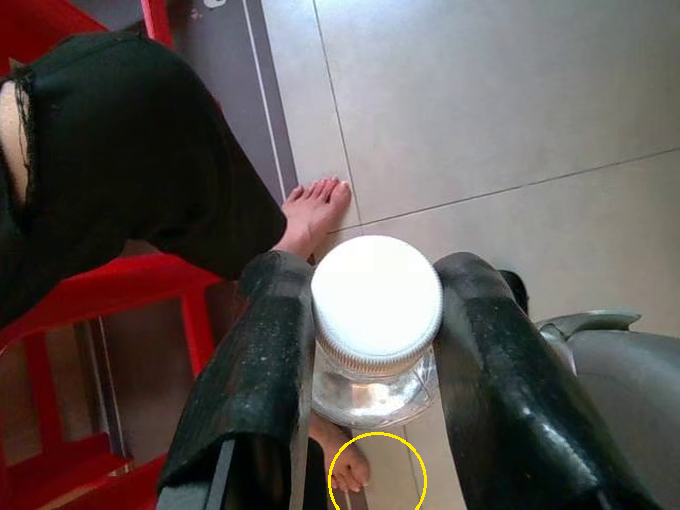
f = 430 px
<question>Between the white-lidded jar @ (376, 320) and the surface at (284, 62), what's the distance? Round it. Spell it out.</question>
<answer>seventy-three centimetres</answer>
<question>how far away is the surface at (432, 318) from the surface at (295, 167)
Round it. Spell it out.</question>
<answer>sixty-six centimetres</answer>
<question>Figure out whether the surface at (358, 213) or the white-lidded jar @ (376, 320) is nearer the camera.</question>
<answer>the white-lidded jar @ (376, 320)</answer>
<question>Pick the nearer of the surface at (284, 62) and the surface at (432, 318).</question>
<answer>the surface at (432, 318)</answer>
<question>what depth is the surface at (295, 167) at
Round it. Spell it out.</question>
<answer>seventy-two centimetres</answer>
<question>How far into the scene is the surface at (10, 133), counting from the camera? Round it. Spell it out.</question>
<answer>twenty-one centimetres</answer>
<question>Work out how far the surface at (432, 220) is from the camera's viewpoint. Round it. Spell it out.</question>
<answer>sixty-seven centimetres</answer>
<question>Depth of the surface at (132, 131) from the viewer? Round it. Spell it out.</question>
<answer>twenty-five centimetres</answer>
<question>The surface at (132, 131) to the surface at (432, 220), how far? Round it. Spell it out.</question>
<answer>fifty centimetres</answer>
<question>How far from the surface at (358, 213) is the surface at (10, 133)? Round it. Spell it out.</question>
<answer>fifty-three centimetres</answer>
